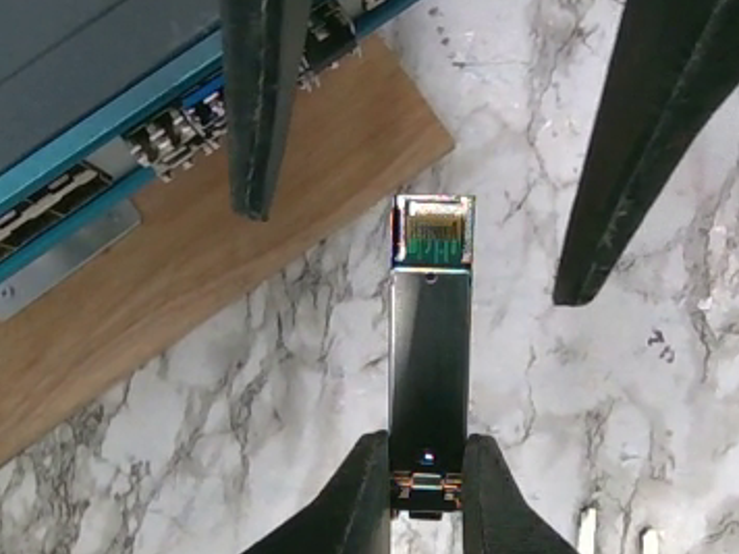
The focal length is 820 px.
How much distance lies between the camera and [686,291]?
449 millimetres

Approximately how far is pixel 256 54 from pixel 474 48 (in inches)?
15.03

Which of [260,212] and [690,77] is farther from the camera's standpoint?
[260,212]

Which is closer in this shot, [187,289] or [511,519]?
[511,519]

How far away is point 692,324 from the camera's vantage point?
17.55 inches

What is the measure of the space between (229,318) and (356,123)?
0.134 m

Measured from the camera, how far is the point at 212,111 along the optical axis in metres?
0.191

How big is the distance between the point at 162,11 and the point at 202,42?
0.40 inches

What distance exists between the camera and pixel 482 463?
125mm

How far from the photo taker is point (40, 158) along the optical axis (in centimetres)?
18.0

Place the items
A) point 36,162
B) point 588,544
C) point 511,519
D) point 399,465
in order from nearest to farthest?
point 511,519, point 399,465, point 36,162, point 588,544

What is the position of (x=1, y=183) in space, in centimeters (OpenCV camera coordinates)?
(-7.5, -1.9, 18.0)

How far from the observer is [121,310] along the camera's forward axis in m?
0.480

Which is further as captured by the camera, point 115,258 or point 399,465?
point 115,258

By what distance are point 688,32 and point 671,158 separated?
0.020 m

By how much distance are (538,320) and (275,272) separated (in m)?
0.154

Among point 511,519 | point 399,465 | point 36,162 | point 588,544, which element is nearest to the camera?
point 511,519

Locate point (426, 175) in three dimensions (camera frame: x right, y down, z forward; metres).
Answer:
(0.034, -0.058, 0.479)

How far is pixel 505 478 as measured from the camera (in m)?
0.117

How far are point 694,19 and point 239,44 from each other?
65 mm

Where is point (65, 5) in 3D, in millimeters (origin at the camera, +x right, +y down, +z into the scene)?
(-62, -56, 183)

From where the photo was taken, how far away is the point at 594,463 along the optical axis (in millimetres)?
443

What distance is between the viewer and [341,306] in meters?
0.476
